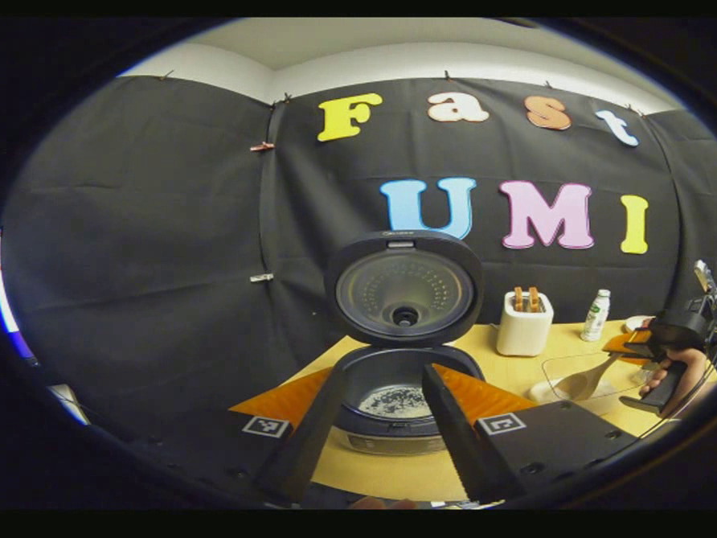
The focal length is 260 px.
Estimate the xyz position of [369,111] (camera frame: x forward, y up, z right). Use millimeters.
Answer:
(870, 738, 30)

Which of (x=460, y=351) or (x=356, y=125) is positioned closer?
(x=460, y=351)

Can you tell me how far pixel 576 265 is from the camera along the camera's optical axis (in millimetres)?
681

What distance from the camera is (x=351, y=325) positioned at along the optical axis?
46.4cm

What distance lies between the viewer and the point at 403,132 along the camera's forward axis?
2.750 feet

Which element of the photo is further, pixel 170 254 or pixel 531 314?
pixel 170 254

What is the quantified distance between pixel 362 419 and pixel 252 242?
3.255 feet

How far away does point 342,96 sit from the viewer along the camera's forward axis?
35.23 inches

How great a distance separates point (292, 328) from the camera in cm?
117.4

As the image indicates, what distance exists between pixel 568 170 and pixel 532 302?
600 mm

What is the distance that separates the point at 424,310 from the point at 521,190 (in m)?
0.65

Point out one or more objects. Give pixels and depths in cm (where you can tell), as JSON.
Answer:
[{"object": "black rice cooker", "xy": [395, 392], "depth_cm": 43.4}, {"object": "container", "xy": [543, 391]}]

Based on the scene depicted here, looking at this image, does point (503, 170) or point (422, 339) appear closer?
point (422, 339)

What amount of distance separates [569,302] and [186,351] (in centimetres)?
145.7

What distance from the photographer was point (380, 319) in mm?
466

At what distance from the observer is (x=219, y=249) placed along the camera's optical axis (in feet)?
3.03

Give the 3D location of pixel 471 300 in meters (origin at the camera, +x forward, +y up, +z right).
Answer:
(0.383, -0.059, 0.182)

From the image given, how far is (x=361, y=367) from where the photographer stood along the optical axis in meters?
0.43
